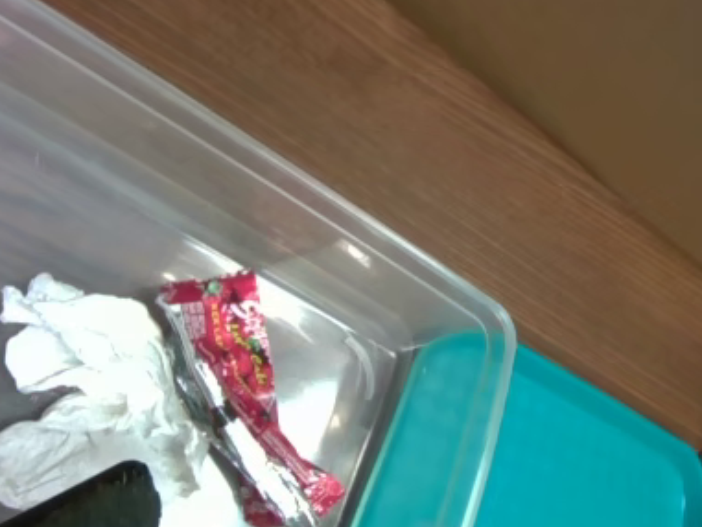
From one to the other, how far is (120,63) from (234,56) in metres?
0.149

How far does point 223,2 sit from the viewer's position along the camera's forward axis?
0.391 metres

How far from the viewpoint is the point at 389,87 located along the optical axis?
0.428m

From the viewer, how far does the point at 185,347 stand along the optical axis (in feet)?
0.969

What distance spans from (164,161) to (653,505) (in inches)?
16.68

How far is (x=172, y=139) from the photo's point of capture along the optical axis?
272 mm

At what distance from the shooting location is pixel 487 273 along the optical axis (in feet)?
1.399

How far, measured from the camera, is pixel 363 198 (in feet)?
1.308

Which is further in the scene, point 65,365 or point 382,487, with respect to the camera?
point 382,487

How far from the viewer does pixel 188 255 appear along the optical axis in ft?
1.091

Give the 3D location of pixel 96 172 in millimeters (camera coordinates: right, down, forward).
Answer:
(-125, -45, 324)

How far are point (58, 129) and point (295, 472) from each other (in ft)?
0.661

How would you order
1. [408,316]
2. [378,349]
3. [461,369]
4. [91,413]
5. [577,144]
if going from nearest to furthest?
[91,413] < [461,369] < [408,316] < [378,349] < [577,144]

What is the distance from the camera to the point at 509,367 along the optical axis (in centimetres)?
28.2

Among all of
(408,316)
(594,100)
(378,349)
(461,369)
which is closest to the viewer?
(461,369)

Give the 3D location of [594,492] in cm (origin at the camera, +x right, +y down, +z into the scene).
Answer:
(17.8, 16.9, 41.2)

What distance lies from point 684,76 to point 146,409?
0.385 meters

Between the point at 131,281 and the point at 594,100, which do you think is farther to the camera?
the point at 594,100

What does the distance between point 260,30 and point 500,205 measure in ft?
0.671

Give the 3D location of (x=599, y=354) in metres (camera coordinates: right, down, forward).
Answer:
(0.199, 0.073, 0.455)

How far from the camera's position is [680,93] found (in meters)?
0.393

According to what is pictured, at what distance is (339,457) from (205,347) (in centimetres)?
10.2
